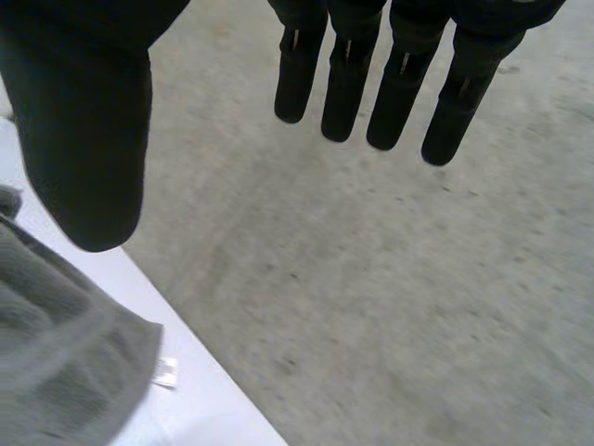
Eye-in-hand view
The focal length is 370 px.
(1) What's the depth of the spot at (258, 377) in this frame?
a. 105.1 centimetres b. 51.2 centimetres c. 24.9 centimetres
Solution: b
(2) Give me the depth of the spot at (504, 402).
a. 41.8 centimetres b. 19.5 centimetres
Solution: a
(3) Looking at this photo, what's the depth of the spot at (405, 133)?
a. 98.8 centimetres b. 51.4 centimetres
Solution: b
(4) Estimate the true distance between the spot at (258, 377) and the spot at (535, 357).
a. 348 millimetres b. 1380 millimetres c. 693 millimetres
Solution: a
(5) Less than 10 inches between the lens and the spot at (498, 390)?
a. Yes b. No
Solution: b
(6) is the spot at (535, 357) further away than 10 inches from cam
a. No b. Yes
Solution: b
